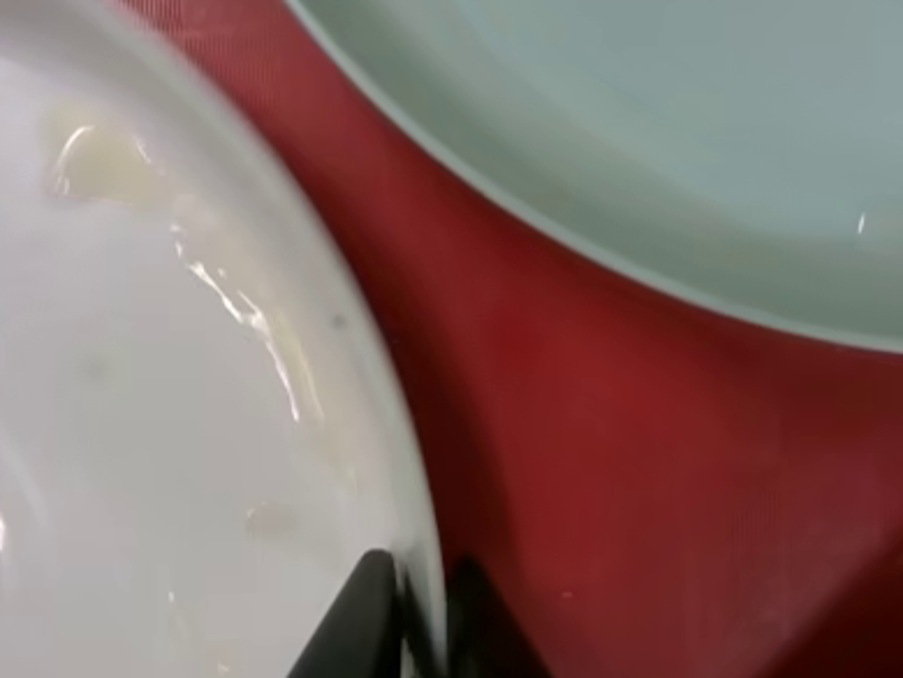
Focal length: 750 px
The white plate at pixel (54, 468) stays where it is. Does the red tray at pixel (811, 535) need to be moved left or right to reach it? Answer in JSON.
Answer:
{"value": "left"}
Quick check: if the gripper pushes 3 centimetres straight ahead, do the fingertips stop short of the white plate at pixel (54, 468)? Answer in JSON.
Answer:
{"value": false}
